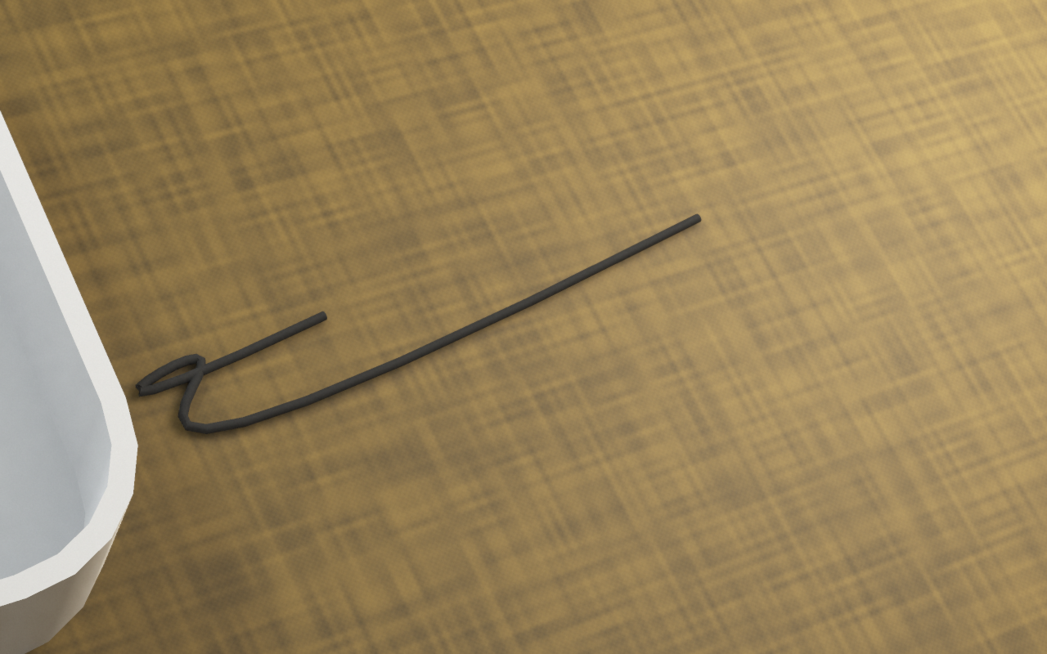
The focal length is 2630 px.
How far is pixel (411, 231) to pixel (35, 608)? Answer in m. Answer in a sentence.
The distance separating pixel (411, 231) and pixel (35, 608) is roughly 0.21 meters.

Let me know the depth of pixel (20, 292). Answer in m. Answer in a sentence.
In this image, the depth of pixel (20, 292) is roughly 0.82 meters.

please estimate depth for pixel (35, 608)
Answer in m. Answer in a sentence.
Measured from the camera, pixel (35, 608) is 0.75 meters away.

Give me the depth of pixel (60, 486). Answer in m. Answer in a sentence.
Measured from the camera, pixel (60, 486) is 0.81 meters away.

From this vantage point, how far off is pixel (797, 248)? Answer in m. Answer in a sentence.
The camera depth at pixel (797, 248) is 0.95 meters.

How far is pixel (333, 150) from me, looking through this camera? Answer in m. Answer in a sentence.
Pixel (333, 150) sits 0.91 meters from the camera.

